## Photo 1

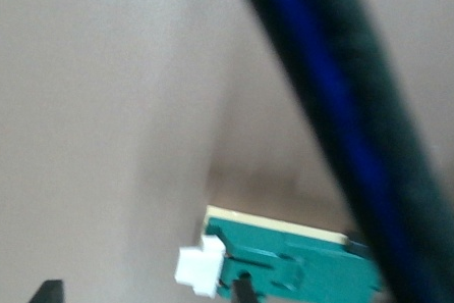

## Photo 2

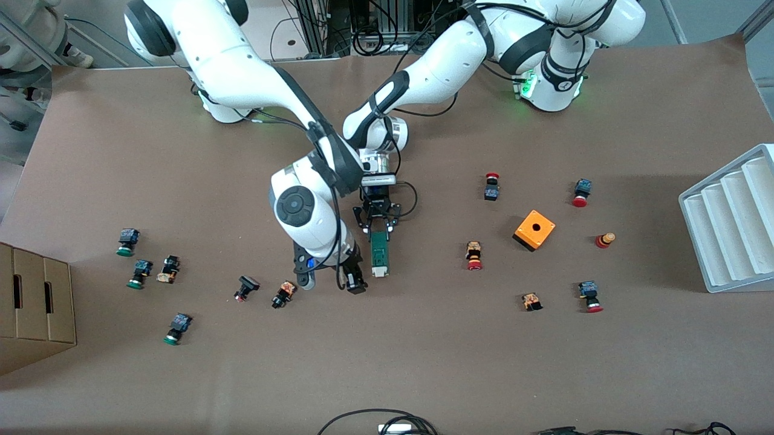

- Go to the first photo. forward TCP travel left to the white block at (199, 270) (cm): 9
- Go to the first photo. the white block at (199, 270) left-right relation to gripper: right
